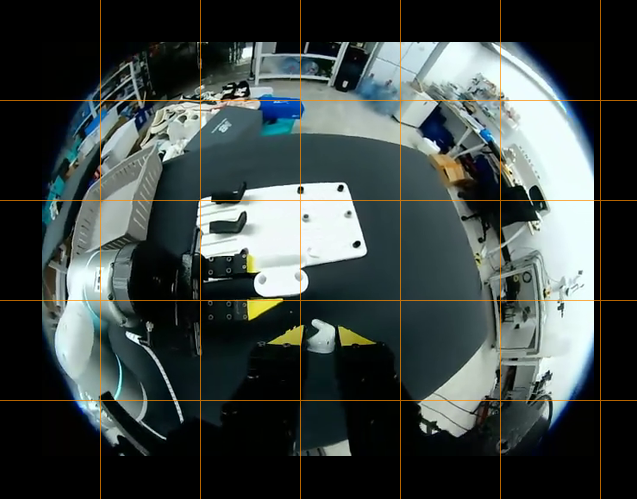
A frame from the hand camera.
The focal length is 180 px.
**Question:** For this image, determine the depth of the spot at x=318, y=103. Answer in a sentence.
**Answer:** I'd estimate 1682 millimeters.

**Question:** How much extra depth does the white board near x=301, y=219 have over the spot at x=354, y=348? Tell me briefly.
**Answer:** Around 215 millimeters, I think.

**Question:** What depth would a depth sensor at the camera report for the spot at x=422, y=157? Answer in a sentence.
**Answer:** It's about 484 millimeters away.

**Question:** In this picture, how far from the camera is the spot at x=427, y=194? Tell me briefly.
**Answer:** Maybe 425 millimeters.

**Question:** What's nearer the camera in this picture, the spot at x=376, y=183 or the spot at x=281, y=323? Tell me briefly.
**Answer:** Looks like the spot at x=281, y=323.

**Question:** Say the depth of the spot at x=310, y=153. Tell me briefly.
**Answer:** Estimated at 373 millimeters.

